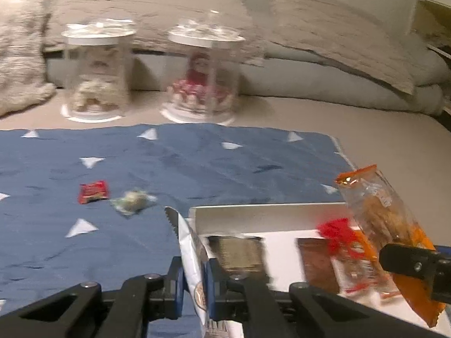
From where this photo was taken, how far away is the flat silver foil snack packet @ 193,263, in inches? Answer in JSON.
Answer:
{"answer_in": 5.1}
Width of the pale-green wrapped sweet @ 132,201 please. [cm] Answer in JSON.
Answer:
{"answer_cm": 3.6}
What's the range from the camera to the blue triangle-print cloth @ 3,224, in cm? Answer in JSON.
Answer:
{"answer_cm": 36.7}
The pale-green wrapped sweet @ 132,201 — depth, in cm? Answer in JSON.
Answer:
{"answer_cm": 42.4}
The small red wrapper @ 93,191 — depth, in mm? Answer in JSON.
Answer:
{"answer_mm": 436}
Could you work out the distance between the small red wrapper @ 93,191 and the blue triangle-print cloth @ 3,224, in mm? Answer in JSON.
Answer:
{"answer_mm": 156}
